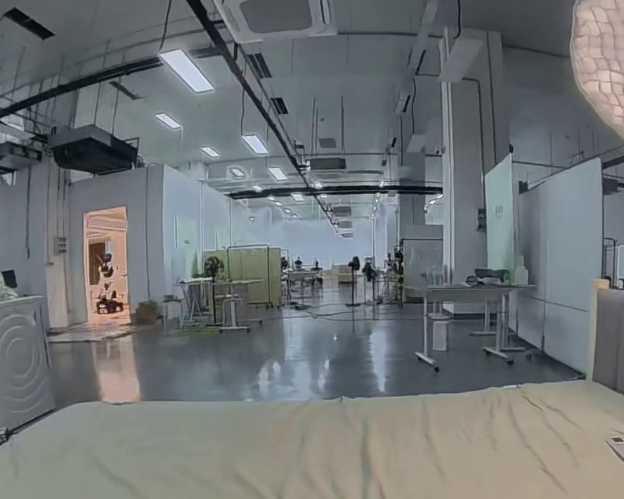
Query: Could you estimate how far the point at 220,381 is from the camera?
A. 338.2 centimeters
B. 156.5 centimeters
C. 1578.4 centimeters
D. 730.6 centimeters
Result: A.
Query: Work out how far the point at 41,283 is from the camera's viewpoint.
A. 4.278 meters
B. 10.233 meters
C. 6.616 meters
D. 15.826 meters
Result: C.
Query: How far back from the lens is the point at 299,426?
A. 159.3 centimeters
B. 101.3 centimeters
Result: B.
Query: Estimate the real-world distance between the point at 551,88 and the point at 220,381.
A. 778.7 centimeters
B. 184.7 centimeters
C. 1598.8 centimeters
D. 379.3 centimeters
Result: A.
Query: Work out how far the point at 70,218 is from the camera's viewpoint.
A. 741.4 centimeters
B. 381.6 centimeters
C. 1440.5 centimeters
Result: A.
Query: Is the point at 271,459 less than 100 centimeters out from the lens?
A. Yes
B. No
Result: A.
